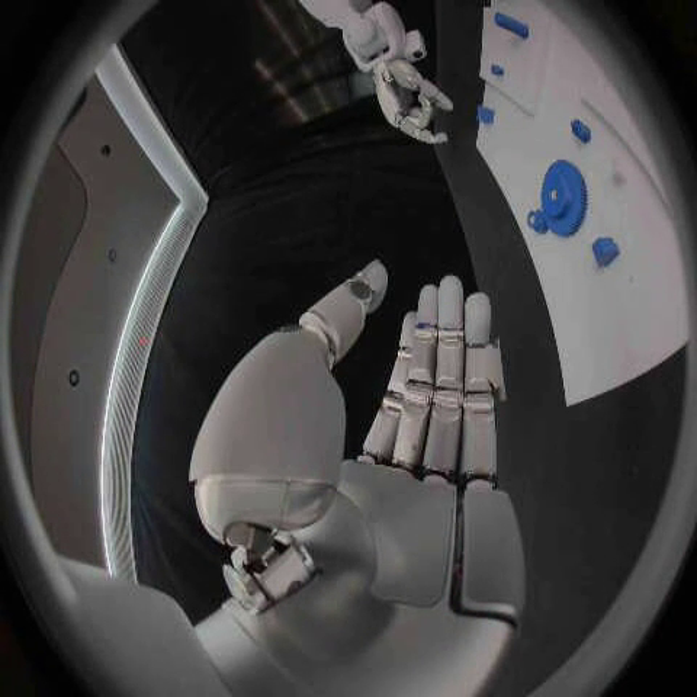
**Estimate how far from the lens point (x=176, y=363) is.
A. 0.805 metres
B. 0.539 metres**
A. 0.805 metres

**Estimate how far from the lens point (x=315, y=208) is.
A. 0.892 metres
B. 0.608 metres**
A. 0.892 metres

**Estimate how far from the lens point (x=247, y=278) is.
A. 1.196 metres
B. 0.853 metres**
B. 0.853 metres

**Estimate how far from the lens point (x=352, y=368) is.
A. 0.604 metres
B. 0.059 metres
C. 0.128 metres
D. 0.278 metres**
A. 0.604 metres

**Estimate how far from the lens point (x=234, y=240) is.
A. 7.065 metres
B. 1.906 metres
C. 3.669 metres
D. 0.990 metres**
D. 0.990 metres

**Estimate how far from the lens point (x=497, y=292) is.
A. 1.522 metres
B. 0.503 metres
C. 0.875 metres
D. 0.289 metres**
D. 0.289 metres

